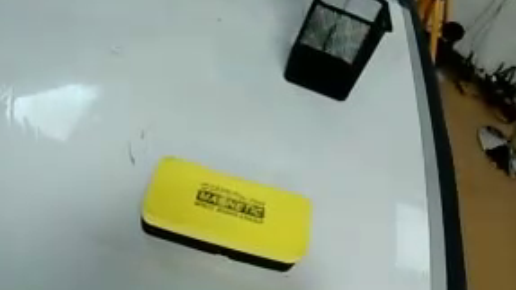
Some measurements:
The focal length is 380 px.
[INFO] the yellow eraser seen at column 198, row 208 physical width: 5.2 cm
[INFO] the yellow eraser seen at column 198, row 208 longest visible dimension: 10.9 cm
[INFO] the yellow eraser seen at column 198, row 208 distance to camera: 23.5 cm
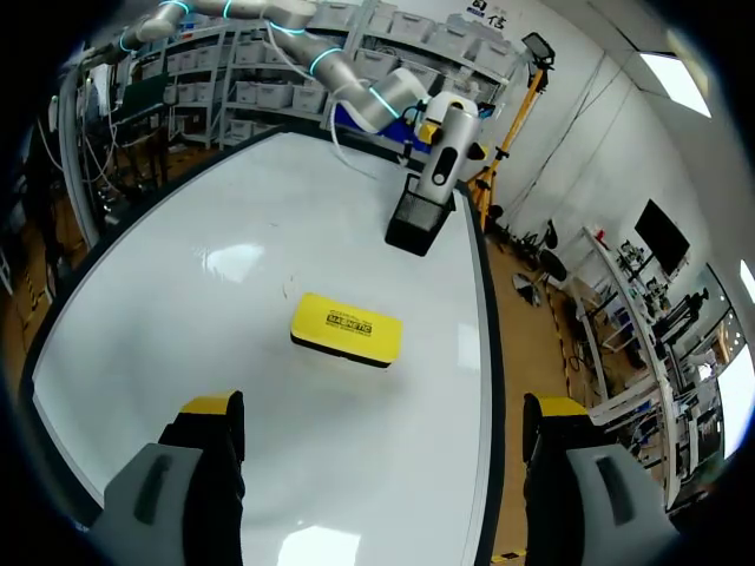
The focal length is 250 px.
[INFO] the holder seen at column 418, row 218 distance to camera: 34.5 cm
